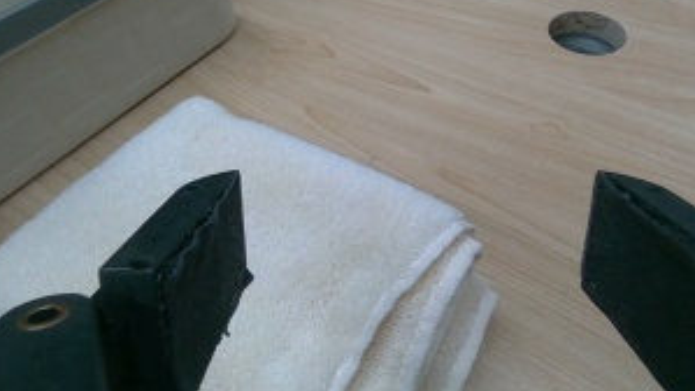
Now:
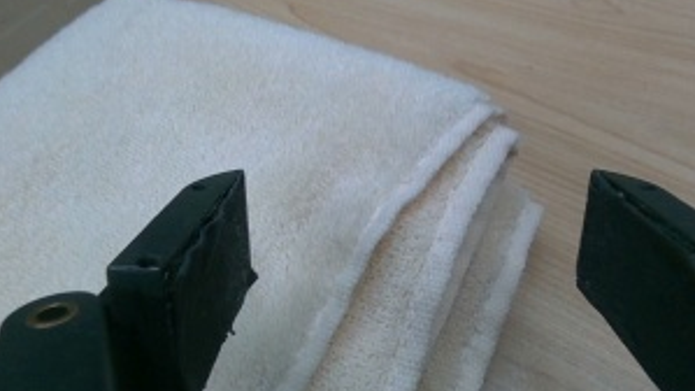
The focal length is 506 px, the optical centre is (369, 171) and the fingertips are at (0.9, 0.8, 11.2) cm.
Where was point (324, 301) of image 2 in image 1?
[344, 359]
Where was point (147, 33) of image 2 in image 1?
[212, 146]
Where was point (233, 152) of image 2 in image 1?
[276, 243]
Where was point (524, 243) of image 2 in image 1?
[483, 321]
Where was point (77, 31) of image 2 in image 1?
[156, 137]
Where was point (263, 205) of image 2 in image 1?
[299, 286]
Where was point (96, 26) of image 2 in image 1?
[171, 135]
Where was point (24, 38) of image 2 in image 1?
[86, 120]
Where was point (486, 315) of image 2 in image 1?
[454, 374]
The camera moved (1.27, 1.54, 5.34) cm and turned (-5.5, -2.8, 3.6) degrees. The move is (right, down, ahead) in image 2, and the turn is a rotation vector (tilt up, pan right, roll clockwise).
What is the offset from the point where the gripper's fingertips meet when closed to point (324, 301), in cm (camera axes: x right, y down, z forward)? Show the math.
Same point in image 1: (344, 359)
Lens distortion: small
Corrected for the turn = (344, 359) rotated by (5.5, 2.8, -3.6) degrees = (379, 306)
Shift in x = 379 - 324 = 55 px
Pixels from centre = 379 - 369 = 10 px
Depth = (focal length * move right - pixels from centre * move ahead) / shift = (506 * 1.27 - 10 * 5.34) / 55 = (642.62 - 53.4) / 55 = 589.22 / 55 = 10.7 cm
Right of the camera = (x - centre x) * depth / focal length = (324 - 369) * 10.7 / 506 = -1.0 cm
Down from the camera = (y - centre y) * depth / focal length = (301 - 171) * 10.7 / 506 = 2.7 cm
Offset = (right, down, depth) - fingertips = (-1.0, 2.7, 10.7) - (0.9, 0.8, 11.2) = (-1.9, 1.9, -0.5) cm
Would closing now pinch that exact spot? maybe
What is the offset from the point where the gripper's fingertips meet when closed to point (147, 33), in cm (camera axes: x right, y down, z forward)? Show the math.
Same point in image 1: (212, 146)
Lens distortion: small
Corrected for the turn = (212, 146) rotated by (5.5, 2.8, -3.6) degrees = (235, 107)
Shift in x = 235 - 147 = 88 px
Pixels from centre = 235 - 369 = -134 px
Depth = (focal length * move right - pixels from centre * move ahead) / shift = (506 * 1.27 - (-134) * 5.34) / 88 = (642.62 - (-715.56)) / 88 = 1358.18 / 88 = 15.4 cm
Right of the camera = (x - centre x) * depth / focal length = (147 - 369) * 15.4 / 506 = -6.8 cm
Down from the camera = (y - centre y) * depth / focal length = (33 - 171) * 15.4 / 506 = -4.2 cm
Offset = (right, down, depth) - fingertips = (-6.8, -4.2, 15.4) - (0.9, 0.8, 11.2) = (-7.7, -5.0, 4.2) cm
Would closing now pinch that exact spot? no
